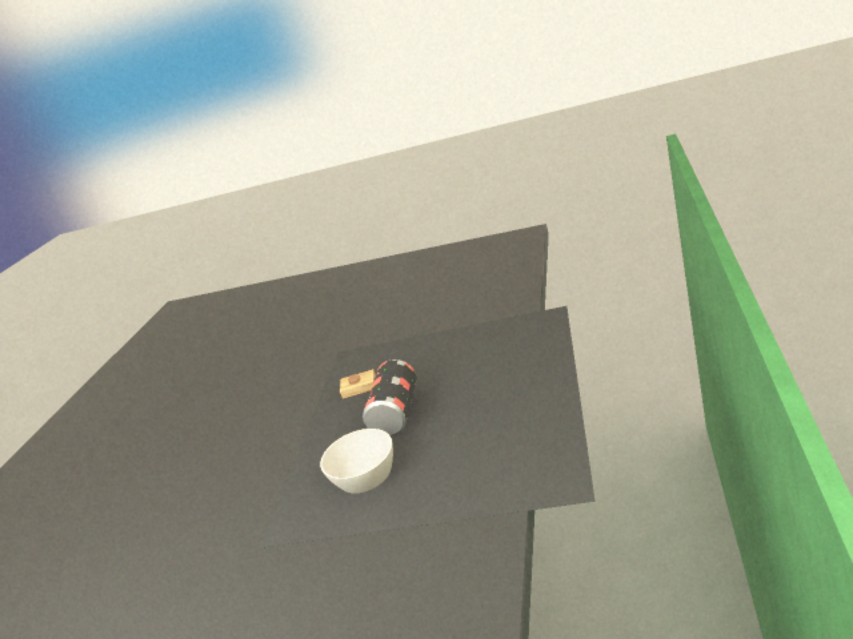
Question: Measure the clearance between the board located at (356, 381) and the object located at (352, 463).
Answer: 17.1 cm

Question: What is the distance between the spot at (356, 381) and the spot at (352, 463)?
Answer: 21.0 cm

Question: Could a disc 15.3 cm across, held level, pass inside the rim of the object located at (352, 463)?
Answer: nope

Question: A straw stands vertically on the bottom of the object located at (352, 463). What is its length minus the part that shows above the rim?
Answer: 3.4 cm

